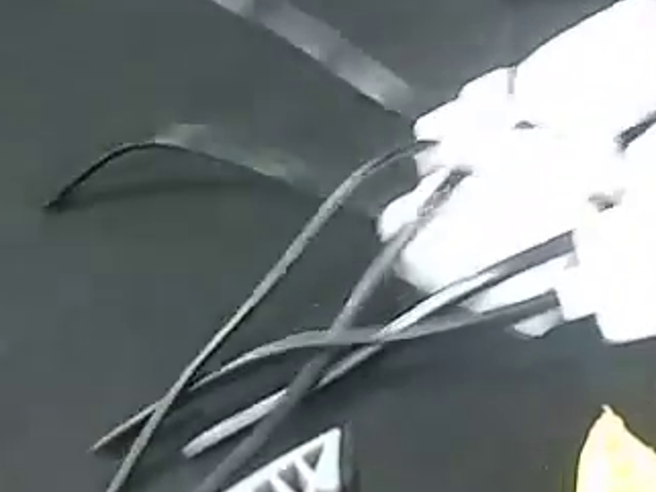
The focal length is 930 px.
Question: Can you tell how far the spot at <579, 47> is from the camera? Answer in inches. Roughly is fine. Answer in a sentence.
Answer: The depth is 10 inches.

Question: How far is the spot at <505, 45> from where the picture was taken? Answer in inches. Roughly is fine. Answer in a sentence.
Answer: It's 11 inches away.

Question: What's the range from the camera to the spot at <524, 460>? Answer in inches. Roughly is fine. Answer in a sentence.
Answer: The spot at <524, 460> sits about 8 inches away.

